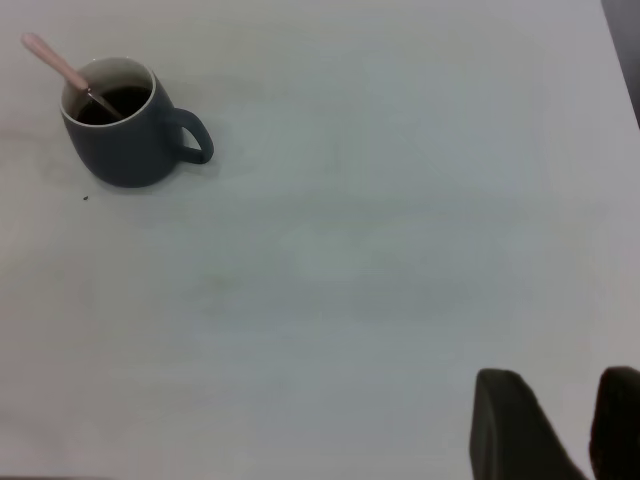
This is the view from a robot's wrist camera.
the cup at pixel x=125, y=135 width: 3.6 inches
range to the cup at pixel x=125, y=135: 20.1 inches
